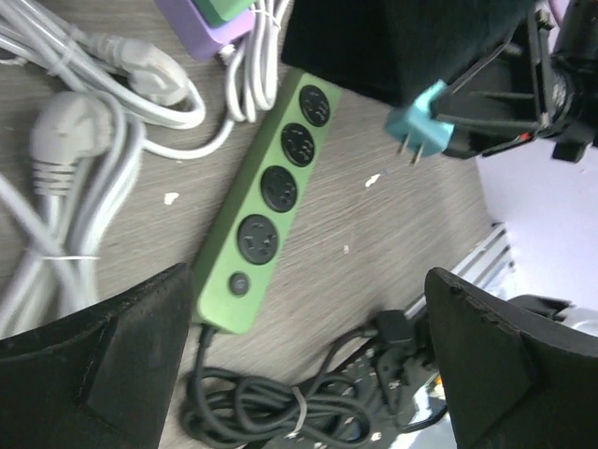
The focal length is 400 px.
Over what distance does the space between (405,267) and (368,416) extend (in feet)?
0.589

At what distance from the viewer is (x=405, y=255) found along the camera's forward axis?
470 millimetres

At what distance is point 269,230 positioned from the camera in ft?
0.973

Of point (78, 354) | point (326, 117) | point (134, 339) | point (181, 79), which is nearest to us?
point (78, 354)

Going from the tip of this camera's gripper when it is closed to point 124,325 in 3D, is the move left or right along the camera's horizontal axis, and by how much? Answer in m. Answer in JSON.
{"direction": "left", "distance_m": 0.044}

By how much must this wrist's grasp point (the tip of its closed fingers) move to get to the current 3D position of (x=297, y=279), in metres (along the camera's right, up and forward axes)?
(-0.004, -0.029, 0.206)

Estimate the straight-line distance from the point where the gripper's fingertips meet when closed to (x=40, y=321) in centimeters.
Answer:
15.4

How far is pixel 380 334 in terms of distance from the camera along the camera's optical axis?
0.394 meters

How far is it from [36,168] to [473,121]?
0.259 meters

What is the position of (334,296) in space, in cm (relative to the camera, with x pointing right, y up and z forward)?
(3.4, -6.9, 38.3)

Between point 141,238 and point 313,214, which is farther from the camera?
point 313,214

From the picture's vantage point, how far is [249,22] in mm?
310

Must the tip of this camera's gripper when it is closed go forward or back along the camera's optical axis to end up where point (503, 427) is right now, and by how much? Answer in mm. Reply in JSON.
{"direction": "back", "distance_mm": 64}

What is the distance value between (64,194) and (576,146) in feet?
1.311

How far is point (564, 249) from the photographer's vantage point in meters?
0.619

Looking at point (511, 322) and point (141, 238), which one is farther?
point (141, 238)

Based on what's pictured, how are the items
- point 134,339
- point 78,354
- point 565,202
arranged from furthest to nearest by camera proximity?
point 565,202
point 134,339
point 78,354

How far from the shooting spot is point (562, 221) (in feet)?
1.997

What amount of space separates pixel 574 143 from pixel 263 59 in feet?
0.924

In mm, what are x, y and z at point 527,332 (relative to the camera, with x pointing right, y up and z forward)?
(47, -22, 81)

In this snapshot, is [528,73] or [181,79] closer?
[181,79]

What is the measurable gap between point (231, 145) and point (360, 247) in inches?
6.78

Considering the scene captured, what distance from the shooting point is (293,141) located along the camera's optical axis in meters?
0.325

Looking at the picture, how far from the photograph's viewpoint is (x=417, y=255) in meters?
0.486

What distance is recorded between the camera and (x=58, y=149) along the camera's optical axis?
8.01 inches

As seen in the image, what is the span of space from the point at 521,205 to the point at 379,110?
339 mm

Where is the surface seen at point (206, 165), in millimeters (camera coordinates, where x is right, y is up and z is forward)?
(-69, 44, 307)
